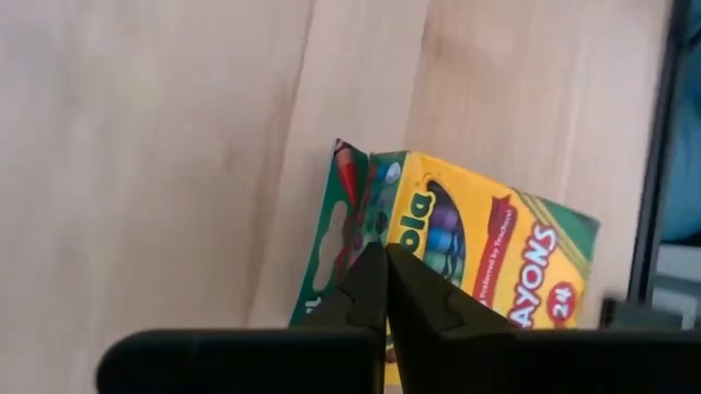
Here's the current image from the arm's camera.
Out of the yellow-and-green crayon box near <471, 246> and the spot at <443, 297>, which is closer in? the spot at <443, 297>
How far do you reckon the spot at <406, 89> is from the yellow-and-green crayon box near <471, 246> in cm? ~6.7 cm
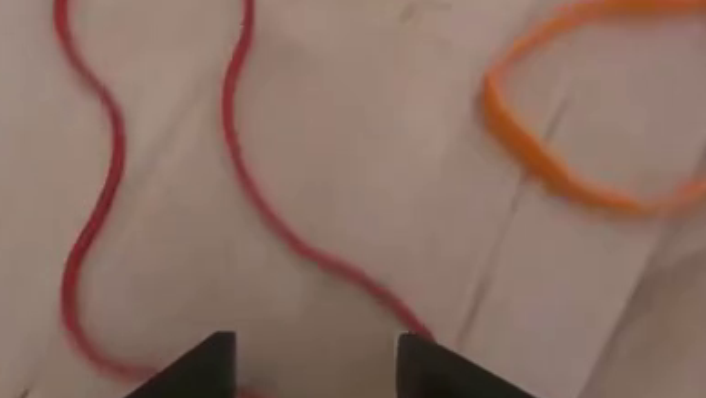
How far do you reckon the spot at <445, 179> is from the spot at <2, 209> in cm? ~8.9 cm
